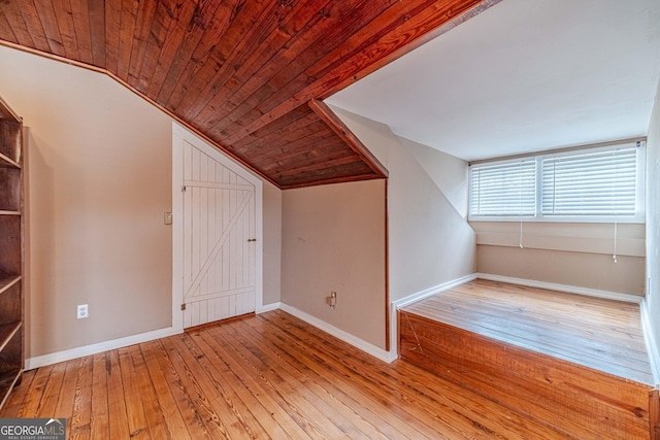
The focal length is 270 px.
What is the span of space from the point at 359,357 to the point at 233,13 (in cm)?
278

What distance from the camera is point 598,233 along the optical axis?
298 centimetres

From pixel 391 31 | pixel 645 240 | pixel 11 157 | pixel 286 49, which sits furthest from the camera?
pixel 645 240

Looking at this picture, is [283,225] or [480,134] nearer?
[480,134]

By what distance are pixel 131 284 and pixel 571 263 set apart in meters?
4.88

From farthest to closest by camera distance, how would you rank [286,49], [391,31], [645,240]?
[645,240] → [286,49] → [391,31]

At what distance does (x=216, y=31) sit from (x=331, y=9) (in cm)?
76

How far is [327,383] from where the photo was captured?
2.19 metres

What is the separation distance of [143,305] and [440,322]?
296cm

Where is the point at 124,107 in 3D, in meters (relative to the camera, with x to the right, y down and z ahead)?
(-2.08, -1.14, 2.77)

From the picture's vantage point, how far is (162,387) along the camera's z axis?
211 centimetres

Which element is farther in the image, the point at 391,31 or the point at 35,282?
the point at 35,282

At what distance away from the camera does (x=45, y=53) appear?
2383 millimetres

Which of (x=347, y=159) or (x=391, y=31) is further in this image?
(x=347, y=159)

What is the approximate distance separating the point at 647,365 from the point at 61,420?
12.0 feet

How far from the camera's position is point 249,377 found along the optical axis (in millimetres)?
2264

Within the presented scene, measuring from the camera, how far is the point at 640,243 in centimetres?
271

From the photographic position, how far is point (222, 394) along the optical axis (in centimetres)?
205

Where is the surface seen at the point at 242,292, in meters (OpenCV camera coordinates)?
(-1.16, 0.96, 3.64)

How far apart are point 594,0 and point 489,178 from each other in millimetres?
2993

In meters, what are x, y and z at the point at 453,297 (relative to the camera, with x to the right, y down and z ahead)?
(1.36, 0.85, 3.02)

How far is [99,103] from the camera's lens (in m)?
2.65

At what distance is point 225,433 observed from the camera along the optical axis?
5.51 feet
